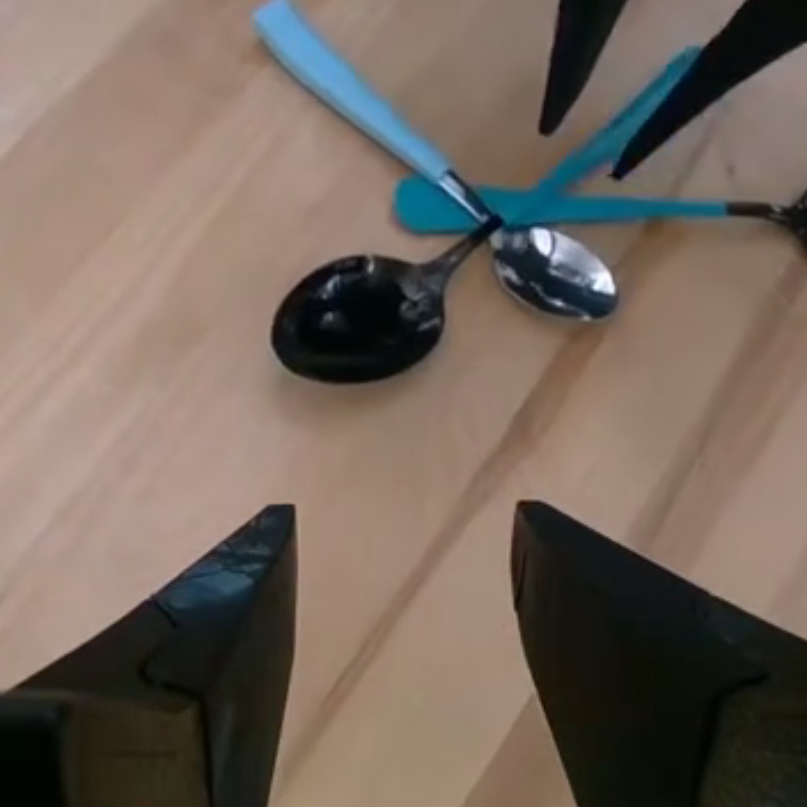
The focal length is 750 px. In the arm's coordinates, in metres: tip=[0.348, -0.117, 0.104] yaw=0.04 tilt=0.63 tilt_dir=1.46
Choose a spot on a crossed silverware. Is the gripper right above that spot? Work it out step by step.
Crossed silverware: pixel (503, 209)
Where the gripper would land: (319, 580)
Offset right in the image ≈ 0.061 m
Offset up in the image ≈ 0.121 m
Image right, in the arm's axes = (cos(yaw), sin(yaw)) = (cos(0.04), sin(0.04)) = (0.999, 0.040)
Image up, in the arm's axes = (-sin(yaw), cos(yaw)) = (-0.040, 0.999)
Move = offset right * image right + offset up * image up = 0.061 * (0.999, 0.040) + 0.121 * (-0.040, 0.999) = (0.056, 0.123) m
New position = tip + move = (0.348, -0.117) + (0.056, 0.123) = (0.404, 0.006) m
Distance to move = sqrt(0.056^2 + 0.123^2) = 0.135 m
Lined up (within 0.02 m)? 0.135 >= 0.02, so no
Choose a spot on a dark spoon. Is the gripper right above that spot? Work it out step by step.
Dark spoon: pixel (363, 317)
Where the gripper would land: (319, 580)
Offset right in the image ≈ 0.011 m
Offset up in the image ≈ 0.074 m
Image right, in the arm's axes = (cos(yaw), sin(yaw)) = (cos(0.04), sin(0.04)) = (0.999, 0.040)
Image up, in the arm's axes = (-sin(yaw), cos(yaw)) = (-0.040, 0.999)
Move = offset right * image right + offset up * image up = 0.011 * (0.999, 0.040) + 0.074 * (-0.040, 0.999) = (0.008, 0.074) m
New position = tip + move = (0.348, -0.117) + (0.008, 0.074) = (0.356, -0.043) m
Distance to move = sqrt(0.008^2 + 0.074^2) = 0.074 m
Lined up (within 0.02 m)? 0.074 >= 0.02, so no
